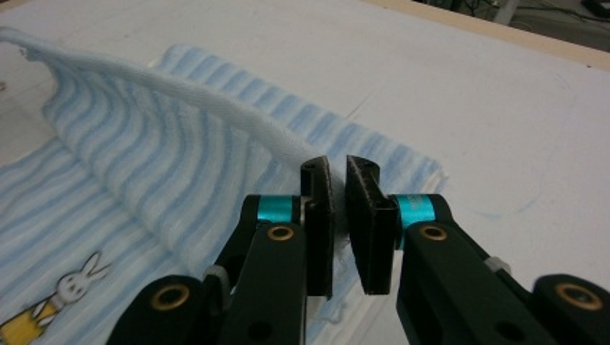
What's the length of the vector from point column 466, row 148 to point column 131, row 253? Give it in millimeters. -> 226 mm.
What's the depth of point column 131, row 253 in this frame? Give it in millimeters. -> 181 mm.
Taking depth into account, what's the distance between point column 340, row 62 and point column 593, row 295? Give it in millimeters. -> 268 mm.
Which is nearer in depth, point column 593, row 295 or point column 592, row 59? -> Point column 593, row 295.
So is point column 53, row 168 further from the camera than 500 mm, would you say? (yes/no) -> No.
I'd like the distance from the camera to point column 340, row 62. Give it in millimeters. -> 290 mm.
Camera-to-point column 466, row 148 range? Give it in millimeters. -> 218 mm.
Estimate the camera's range to point column 148, row 40. Give it in millimeters. -> 331 mm.
